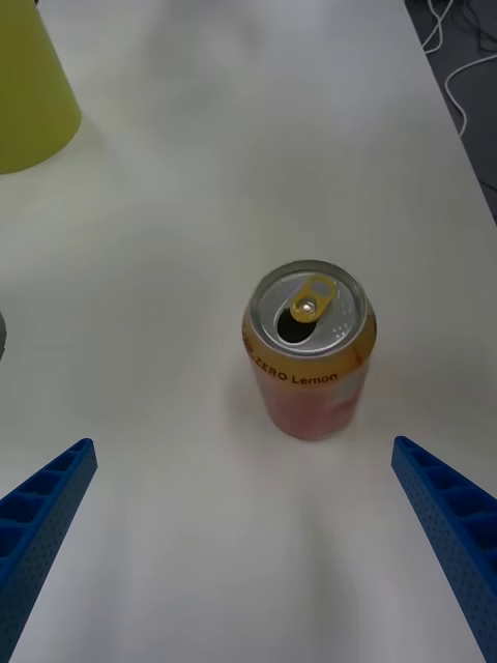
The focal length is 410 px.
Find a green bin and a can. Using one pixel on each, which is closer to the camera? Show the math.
Green bin: at (29, 88), depth: about 44.2 cm
Can: at (309, 351), depth: about 18.0 cm
Depths: 18.0 < 44.2
Closer to the camera: can
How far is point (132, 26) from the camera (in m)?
0.65
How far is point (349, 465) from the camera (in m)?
0.27
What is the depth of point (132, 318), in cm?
35.7
